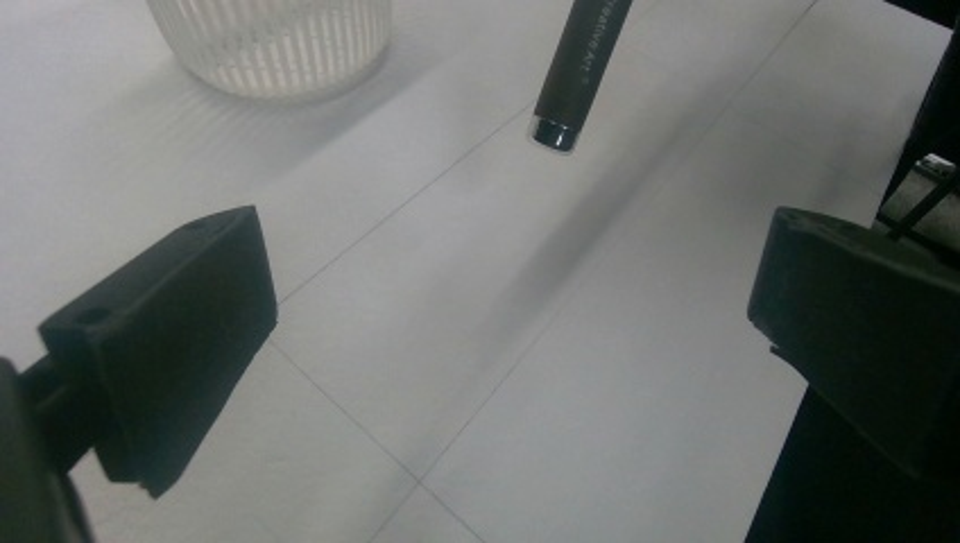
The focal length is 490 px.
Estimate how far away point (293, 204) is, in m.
0.237
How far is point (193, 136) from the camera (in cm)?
24.9
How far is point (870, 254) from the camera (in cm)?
6.6
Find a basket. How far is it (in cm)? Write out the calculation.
Pixel: (272, 44)
Edges: (173, 50), (383, 50)
Size in pixels = 383 - 173 = 210 px
Physical size ≈ 10.9 cm
Depth = focal length * physical size / size in pixels = 490 * 10.9 / 210 = 25.4 cm
